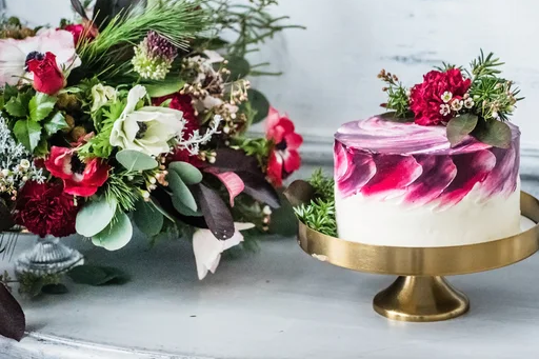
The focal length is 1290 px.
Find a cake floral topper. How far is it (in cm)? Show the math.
Position in the image: (458, 100)
Opposite edges: (383, 90), (514, 106)
Size in the image = sqrt((514 - 383)^2 + (106 - 90)^2) = 132 px
Actual size: about 13.8 cm
Depth = focal length * actual size / size in the image = 1290 * 13.8 / 132 = 134.9 cm
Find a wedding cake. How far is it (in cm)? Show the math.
Position in the image: (433, 163)
Opposite edges: (338, 231), (517, 98)
Size in the image = sqrt((517 - 338)^2 + (231 - 98)^2) = 223 px
Actual size: about 22.8 cm
Depth = focal length * actual size / size in the image = 1290 * 22.8 / 223 = 131.9 cm
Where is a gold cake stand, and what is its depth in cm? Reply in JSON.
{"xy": [426, 266], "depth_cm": 130.6}
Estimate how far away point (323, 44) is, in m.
1.71
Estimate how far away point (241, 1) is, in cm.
174.7
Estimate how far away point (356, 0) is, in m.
1.68
